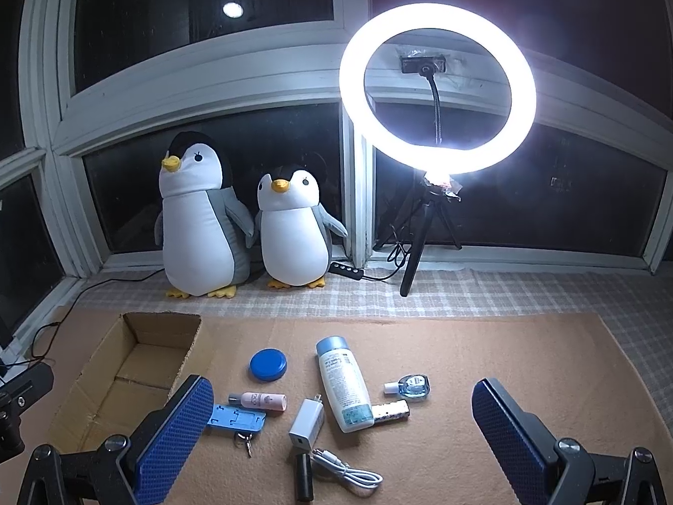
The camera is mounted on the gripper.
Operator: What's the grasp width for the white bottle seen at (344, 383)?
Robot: ~4.7 cm.
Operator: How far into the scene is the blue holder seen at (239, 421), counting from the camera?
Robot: ~32.6 cm.
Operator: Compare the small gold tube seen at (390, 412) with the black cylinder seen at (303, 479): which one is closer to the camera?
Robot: The black cylinder.
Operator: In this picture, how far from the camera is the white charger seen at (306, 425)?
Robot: ~30.1 cm.
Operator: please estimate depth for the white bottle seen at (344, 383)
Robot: ~34.6 cm.
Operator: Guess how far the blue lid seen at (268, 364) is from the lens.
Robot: ~39.7 cm.
